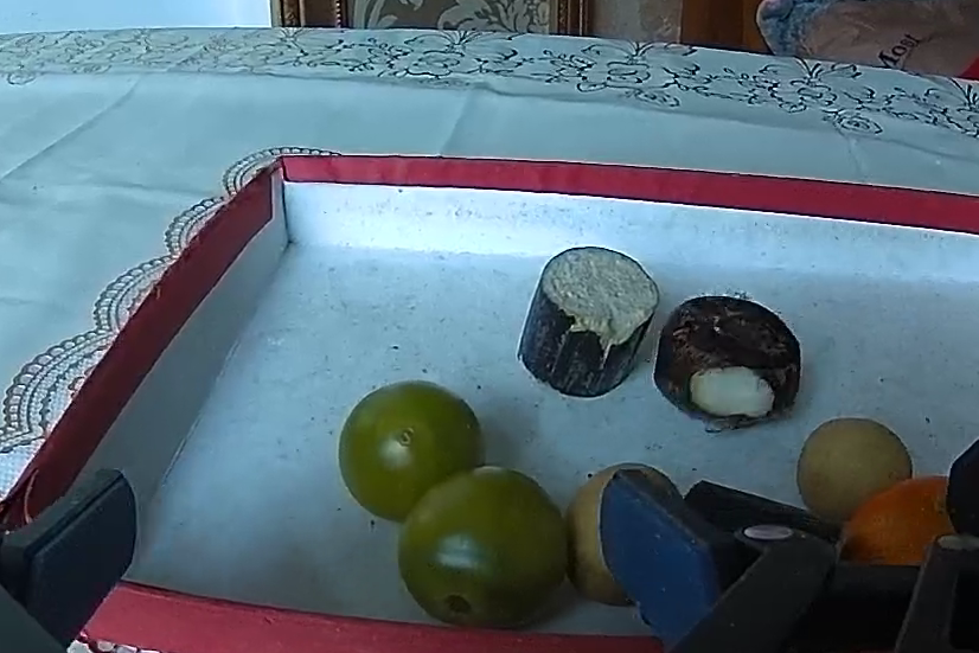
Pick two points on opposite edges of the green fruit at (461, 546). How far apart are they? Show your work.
Actual size ≈ 3.5 cm
Endpoints: (398, 546), (567, 546)
Apparent size = 567 − 398 = 169 px
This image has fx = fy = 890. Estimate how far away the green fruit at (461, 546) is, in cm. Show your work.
Distance = focal length × actual size ÷ apparent size = 890 × 3.5 ÷ 169 = 18.4 cm
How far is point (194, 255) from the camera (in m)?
0.264
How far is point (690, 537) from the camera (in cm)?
10.9
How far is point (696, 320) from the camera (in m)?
0.227
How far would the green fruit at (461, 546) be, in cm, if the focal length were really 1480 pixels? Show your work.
Distance = focal length × actual size ÷ apparent size = 1480 × 3.5 ÷ 169 = 30.7 cm
